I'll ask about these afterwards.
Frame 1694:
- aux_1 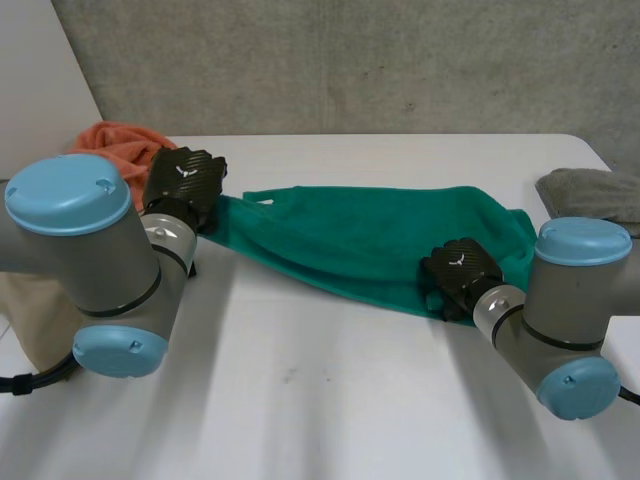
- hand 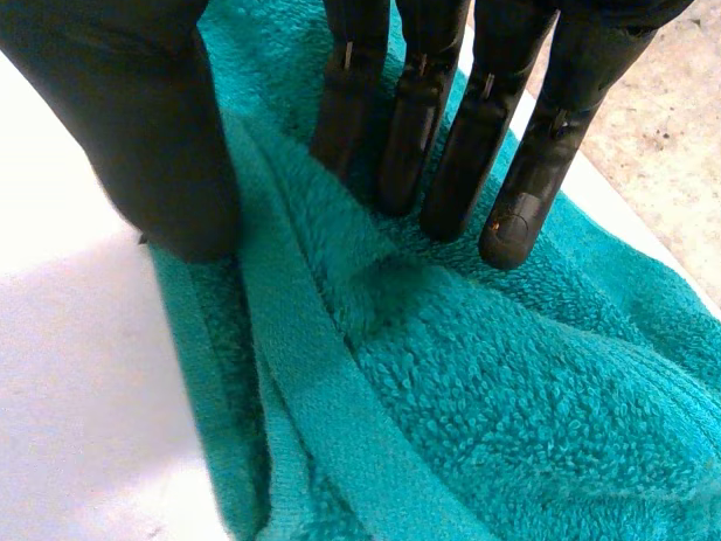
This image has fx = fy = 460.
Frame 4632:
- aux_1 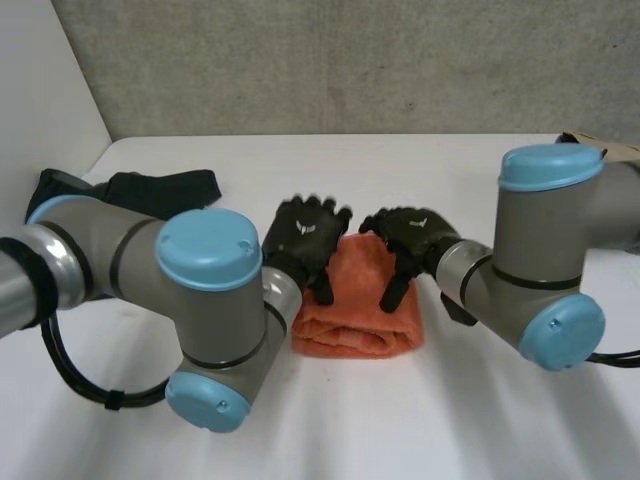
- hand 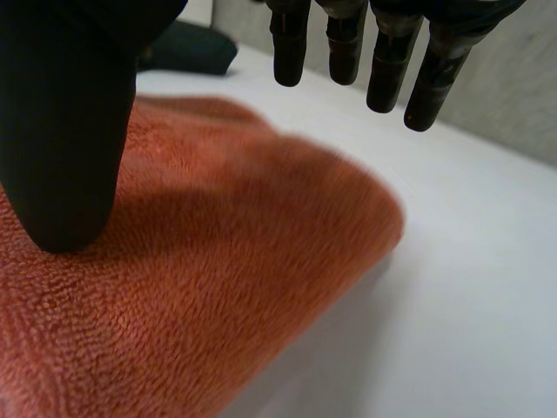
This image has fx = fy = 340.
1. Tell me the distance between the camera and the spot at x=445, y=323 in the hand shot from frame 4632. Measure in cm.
around 19.5 centimetres
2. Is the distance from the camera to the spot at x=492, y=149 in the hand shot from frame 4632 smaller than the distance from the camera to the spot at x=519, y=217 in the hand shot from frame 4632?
no
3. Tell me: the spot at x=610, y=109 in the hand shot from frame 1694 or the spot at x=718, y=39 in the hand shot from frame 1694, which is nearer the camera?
the spot at x=718, y=39 in the hand shot from frame 1694
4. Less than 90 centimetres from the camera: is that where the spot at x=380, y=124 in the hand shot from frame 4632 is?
yes
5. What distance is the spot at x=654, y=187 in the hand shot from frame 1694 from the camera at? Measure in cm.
around 54.0 centimetres
